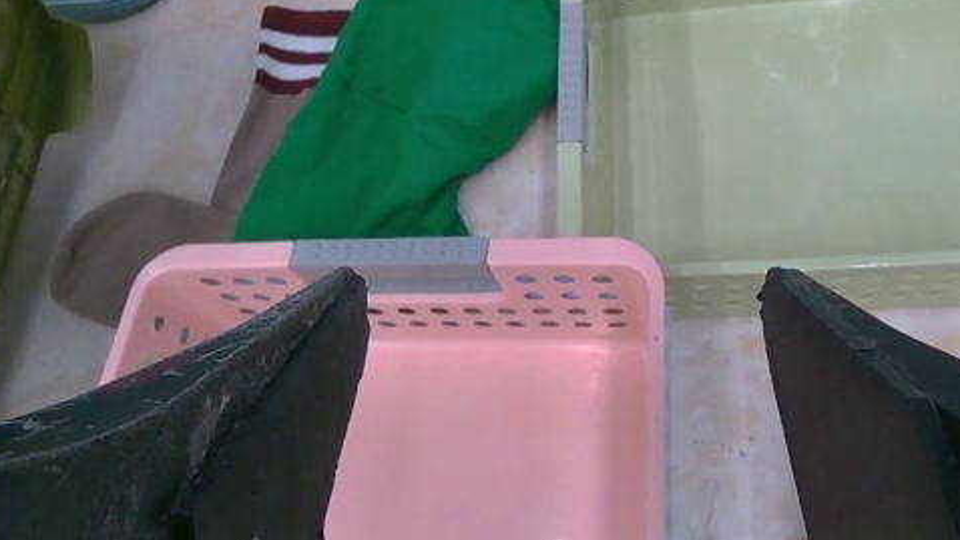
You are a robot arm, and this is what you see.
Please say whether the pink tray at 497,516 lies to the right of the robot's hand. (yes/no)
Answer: no
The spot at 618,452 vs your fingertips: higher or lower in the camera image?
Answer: lower
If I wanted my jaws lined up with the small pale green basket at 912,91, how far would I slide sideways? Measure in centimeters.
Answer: right: 18.1 centimeters
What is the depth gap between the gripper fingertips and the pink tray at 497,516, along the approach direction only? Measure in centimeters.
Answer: roughly 2.2 centimeters
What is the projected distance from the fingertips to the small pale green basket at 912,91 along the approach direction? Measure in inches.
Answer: roughly 9.0 inches
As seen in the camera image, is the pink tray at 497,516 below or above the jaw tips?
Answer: below
